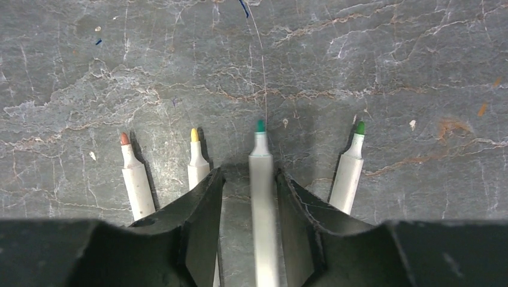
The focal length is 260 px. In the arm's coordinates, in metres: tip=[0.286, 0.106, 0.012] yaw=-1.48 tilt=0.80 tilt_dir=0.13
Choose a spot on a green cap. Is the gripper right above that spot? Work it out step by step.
Green cap: pixel (360, 128)
Spot straight below the gripper: (250, 173)
Error right in the image ≈ 0.064 m
Error up in the image ≈ 0.026 m
Image right, in the arm's axes = (cos(yaw), sin(yaw)) = (cos(-1.48), sin(-1.48)) = (0.091, -0.996)
Image up, in the arm's axes = (-sin(yaw), cos(yaw)) = (0.996, 0.091)
Move = error right * image right + error up * image up = 0.064 * (0.091, -0.996) + 0.026 * (0.996, 0.091) = (0.032, -0.061) m
New position = tip + move = (0.286, 0.106) + (0.032, -0.061) = (0.318, 0.045) m
Length of the move = sqrt(0.032^2 + (-0.061)^2) = 0.069 m
Lined up (within 0.02 m)? 0.069 >= 0.02, so no
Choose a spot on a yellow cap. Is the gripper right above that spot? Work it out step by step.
Yellow cap: pixel (194, 139)
Spot straight below the gripper: (250, 173)
Error right in the image ≈ -0.031 m
Error up in the image ≈ 0.020 m
Image right, in the arm's axes = (cos(yaw), sin(yaw)) = (cos(-1.48), sin(-1.48)) = (0.091, -0.996)
Image up, in the arm's axes = (-sin(yaw), cos(yaw)) = (0.996, 0.091)
Move = error right * image right + error up * image up = -0.031 * (0.091, -0.996) + 0.020 * (0.996, 0.091) = (0.017, 0.033) m
New position = tip + move = (0.286, 0.106) + (0.017, 0.033) = (0.303, 0.139) m
Length of the move = sqrt(0.017^2 + 0.033^2) = 0.037 m
Lined up (within 0.02 m)? 0.037 >= 0.02, so no
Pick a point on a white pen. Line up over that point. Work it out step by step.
White pen: pixel (135, 171)
Spot straight below the gripper: (250, 173)
Error right in the image ≈ -0.066 m
Error up in the image ≈ 0.001 m
Image right, in the arm's axes = (cos(yaw), sin(yaw)) = (cos(-1.48), sin(-1.48)) = (0.091, -0.996)
Image up, in the arm's axes = (-sin(yaw), cos(yaw)) = (0.996, 0.091)
Move = error right * image right + error up * image up = -0.066 * (0.091, -0.996) + 0.001 * (0.996, 0.091) = (-0.005, 0.066) m
New position = tip + move = (0.286, 0.106) + (-0.005, 0.066) = (0.281, 0.172) m
Length of the move = sqrt((-0.005)^2 + 0.066^2) = 0.066 m
Already lined up (within 0.02 m)? 0.066 >= 0.02, so no
